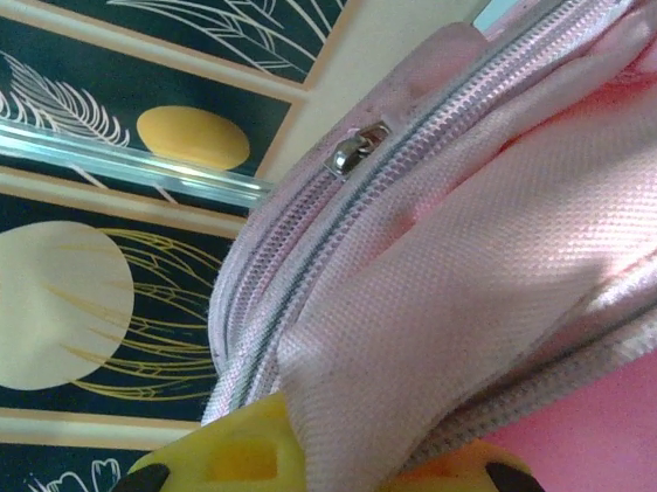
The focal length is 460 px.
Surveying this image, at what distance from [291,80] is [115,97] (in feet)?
0.854

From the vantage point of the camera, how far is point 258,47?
0.559 meters

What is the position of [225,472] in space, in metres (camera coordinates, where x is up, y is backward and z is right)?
(-0.034, -0.068, -0.016)

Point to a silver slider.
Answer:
(357, 150)

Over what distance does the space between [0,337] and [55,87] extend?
0.359m

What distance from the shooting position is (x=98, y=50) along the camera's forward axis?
1.872 ft

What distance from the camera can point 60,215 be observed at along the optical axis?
28.05 inches

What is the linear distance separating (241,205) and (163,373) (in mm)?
319

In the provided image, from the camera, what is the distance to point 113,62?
1.930 feet

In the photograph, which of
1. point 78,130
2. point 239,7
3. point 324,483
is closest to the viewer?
point 324,483

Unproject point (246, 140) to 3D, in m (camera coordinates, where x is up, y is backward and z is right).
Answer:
(0.168, -0.733, -0.132)

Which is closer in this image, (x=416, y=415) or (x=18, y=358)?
(x=416, y=415)

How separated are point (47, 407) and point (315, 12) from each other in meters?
0.621

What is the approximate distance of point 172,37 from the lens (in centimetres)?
55.1

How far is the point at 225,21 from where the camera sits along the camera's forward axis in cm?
52.5

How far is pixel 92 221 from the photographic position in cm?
73.1

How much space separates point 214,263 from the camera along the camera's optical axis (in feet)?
2.584

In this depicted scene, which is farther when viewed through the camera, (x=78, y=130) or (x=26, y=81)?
(x=78, y=130)
